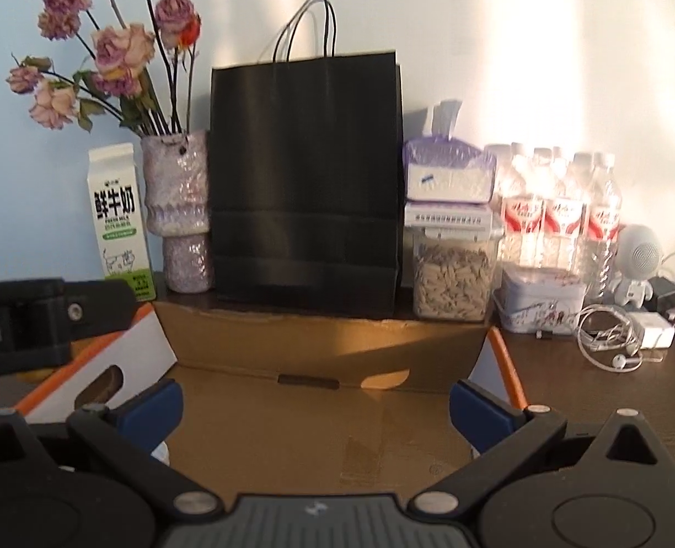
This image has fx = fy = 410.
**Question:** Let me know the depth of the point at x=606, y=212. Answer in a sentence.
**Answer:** From the lens, the point at x=606, y=212 is about 47.9 cm away.

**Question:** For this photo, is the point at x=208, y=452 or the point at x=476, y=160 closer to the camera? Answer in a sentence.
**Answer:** Between the point at x=208, y=452 and the point at x=476, y=160, the one more in the foreground is the point at x=208, y=452.

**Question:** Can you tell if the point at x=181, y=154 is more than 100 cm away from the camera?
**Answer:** No

